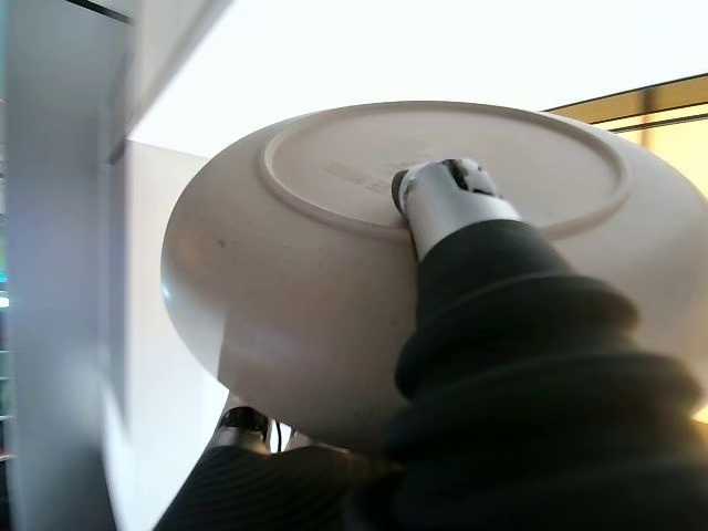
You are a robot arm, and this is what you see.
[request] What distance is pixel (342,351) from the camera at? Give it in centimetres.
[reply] ~7.7 centimetres
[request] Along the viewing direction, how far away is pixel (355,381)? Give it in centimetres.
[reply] ~7.6 centimetres
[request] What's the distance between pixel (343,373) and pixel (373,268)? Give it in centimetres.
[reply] ~2.7 centimetres
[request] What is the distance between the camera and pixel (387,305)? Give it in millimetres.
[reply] ~81 millimetres
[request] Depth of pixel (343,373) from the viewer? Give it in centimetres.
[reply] ~7.6 centimetres
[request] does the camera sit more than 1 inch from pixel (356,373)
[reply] Yes
